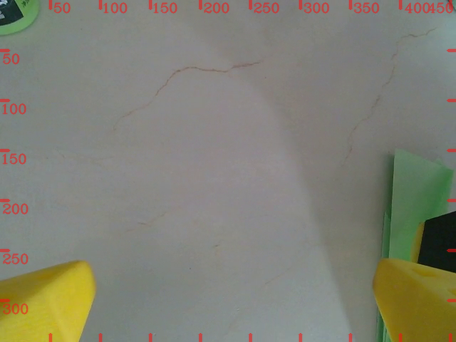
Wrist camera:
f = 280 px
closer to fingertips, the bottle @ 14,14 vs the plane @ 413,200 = The bottle.
